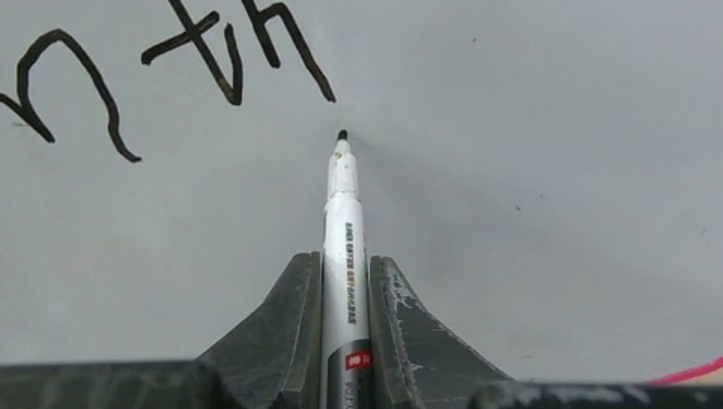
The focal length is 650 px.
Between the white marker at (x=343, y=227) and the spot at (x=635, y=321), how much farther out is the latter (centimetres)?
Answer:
9.8
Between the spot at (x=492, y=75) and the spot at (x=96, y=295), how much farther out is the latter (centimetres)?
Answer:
3.8
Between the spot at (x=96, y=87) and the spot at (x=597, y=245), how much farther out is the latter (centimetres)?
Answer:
4.5
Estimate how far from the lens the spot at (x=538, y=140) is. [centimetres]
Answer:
19.8
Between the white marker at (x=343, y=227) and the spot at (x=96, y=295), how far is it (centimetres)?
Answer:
11.5
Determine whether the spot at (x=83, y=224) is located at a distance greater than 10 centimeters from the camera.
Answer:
yep
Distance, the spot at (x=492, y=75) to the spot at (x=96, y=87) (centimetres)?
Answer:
11.0
